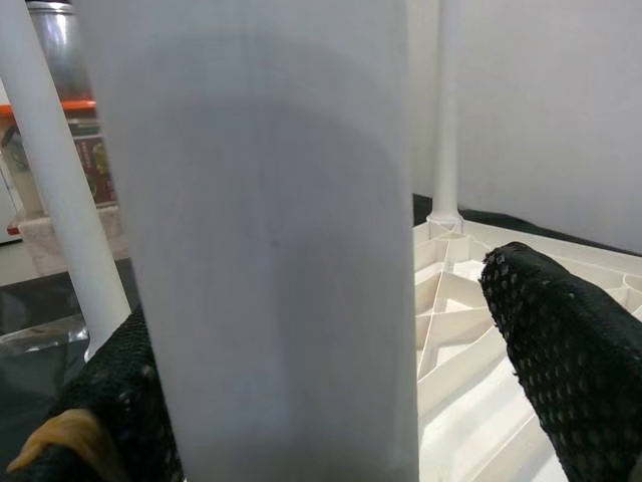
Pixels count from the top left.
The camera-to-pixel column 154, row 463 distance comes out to 2.5 inches.
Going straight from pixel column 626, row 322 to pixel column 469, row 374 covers 10.6 inches.
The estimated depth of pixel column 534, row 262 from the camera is 3.3 inches.
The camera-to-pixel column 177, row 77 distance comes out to 1.8 inches.
